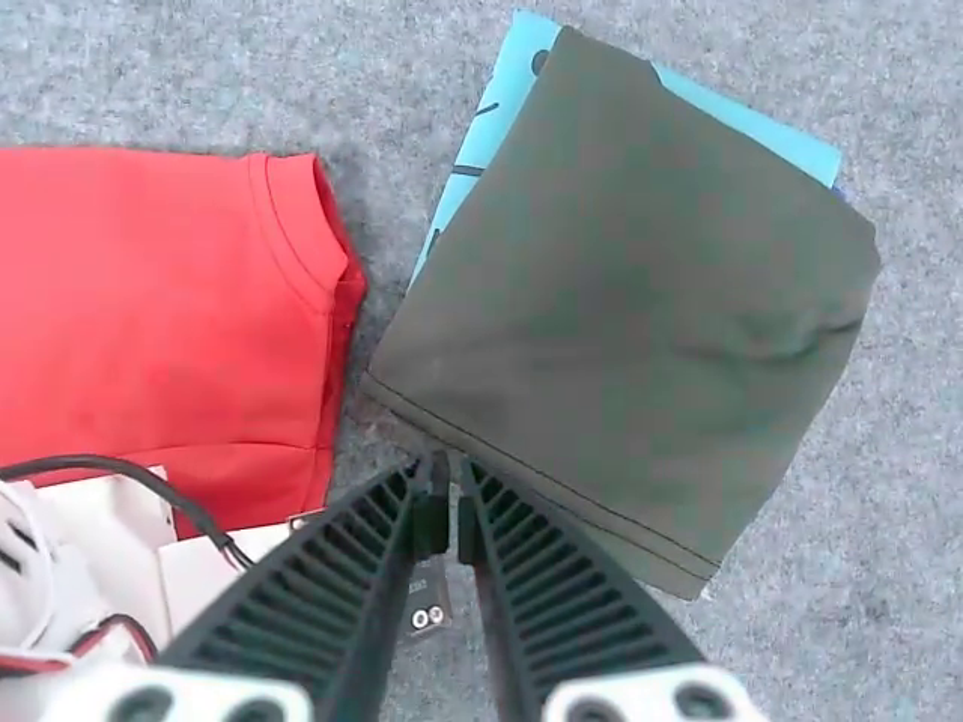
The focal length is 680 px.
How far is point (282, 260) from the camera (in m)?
0.258
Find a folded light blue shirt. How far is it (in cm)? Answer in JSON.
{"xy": [515, 72], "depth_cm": 26.8}
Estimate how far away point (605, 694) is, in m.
0.073
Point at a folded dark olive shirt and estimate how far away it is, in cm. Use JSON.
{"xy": [634, 316], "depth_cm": 25.9}
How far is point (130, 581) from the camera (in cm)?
25.4
